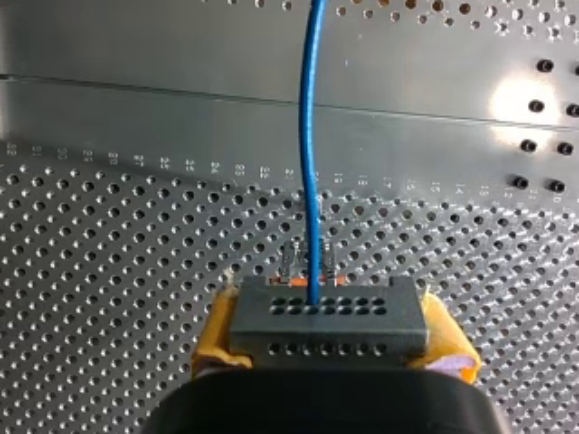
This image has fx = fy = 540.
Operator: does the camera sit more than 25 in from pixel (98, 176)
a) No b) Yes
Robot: a
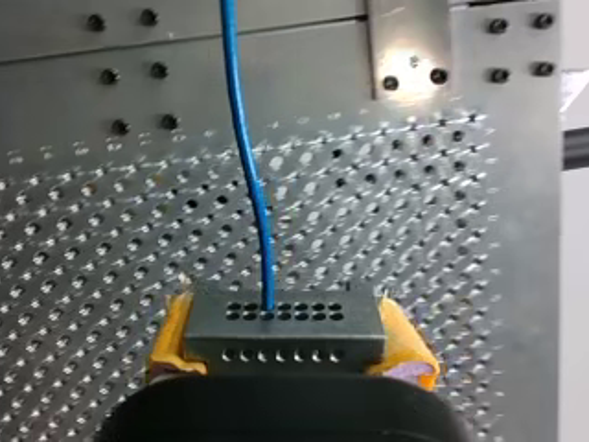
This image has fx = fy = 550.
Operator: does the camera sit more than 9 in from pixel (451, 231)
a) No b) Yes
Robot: b
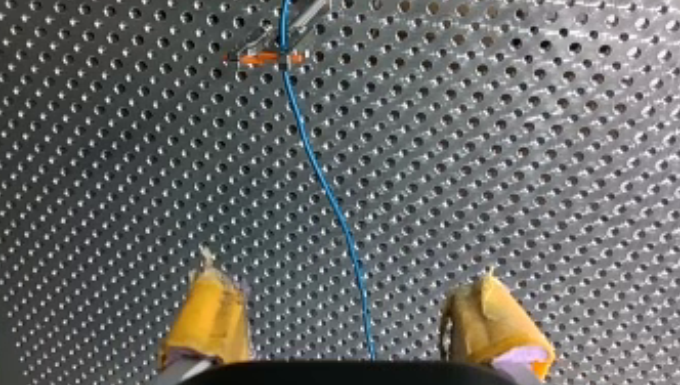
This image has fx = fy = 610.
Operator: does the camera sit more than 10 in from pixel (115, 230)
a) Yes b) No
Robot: a
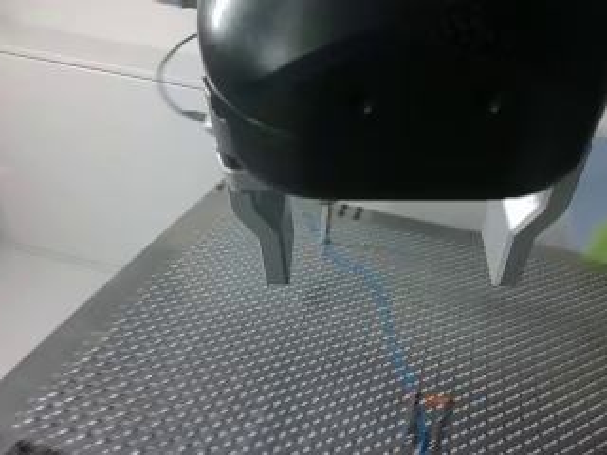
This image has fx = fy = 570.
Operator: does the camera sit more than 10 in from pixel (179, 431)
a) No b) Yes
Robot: b
